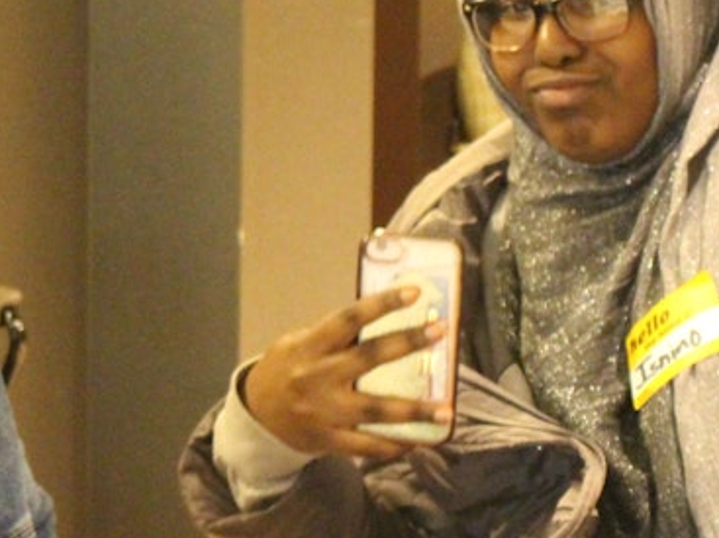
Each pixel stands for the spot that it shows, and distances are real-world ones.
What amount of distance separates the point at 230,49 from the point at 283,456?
47.5 inches

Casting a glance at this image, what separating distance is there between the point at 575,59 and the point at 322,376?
43 cm

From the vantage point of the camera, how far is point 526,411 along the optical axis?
1.94 meters

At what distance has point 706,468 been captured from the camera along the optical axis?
5.99ft

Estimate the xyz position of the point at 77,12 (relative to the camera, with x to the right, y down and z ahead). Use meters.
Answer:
(-0.47, -0.42, 3.20)

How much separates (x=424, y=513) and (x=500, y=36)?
1.65ft

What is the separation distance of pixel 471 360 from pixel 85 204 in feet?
4.20

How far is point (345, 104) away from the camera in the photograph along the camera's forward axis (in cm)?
313

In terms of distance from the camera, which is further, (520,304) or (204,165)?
(204,165)

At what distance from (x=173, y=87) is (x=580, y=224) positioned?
1.19 meters

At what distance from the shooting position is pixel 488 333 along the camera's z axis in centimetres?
212

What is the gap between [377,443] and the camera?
1.84 meters

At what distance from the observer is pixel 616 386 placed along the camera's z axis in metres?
1.99

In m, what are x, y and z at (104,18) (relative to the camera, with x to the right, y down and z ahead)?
(-0.42, -0.41, 3.18)

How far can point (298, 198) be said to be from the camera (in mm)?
3088

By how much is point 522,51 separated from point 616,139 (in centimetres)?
13

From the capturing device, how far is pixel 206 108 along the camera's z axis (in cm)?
303

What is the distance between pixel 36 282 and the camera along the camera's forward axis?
319 cm

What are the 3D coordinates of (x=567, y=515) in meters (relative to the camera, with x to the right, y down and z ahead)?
(0.20, 0.24, 1.86)

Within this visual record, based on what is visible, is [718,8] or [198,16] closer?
[718,8]
